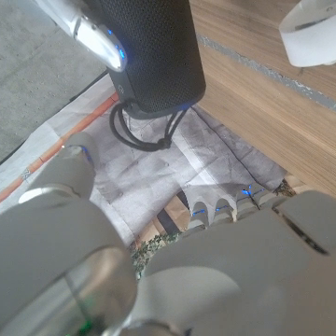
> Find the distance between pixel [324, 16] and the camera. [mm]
Maybe 161 millimetres.
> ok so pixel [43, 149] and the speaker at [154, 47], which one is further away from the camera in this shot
It's pixel [43, 149].
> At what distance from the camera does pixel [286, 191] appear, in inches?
18.9 inches, roughly.
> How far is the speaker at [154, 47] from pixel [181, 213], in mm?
It's about 457 millimetres.
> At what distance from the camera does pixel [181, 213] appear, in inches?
Approximately 22.4 inches.
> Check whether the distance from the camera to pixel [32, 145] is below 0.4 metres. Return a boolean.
false
